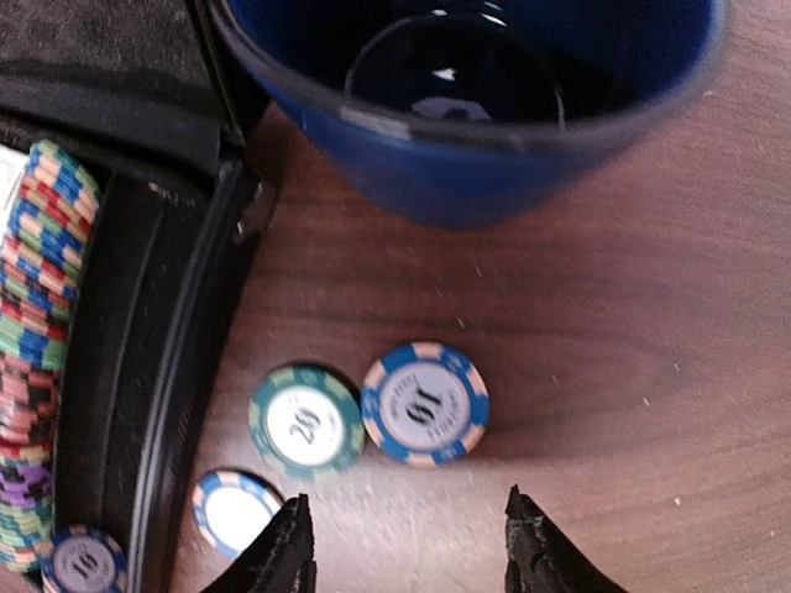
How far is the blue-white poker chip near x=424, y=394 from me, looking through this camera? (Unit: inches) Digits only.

5.1

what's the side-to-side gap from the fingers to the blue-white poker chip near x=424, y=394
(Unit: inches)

right: 0.2

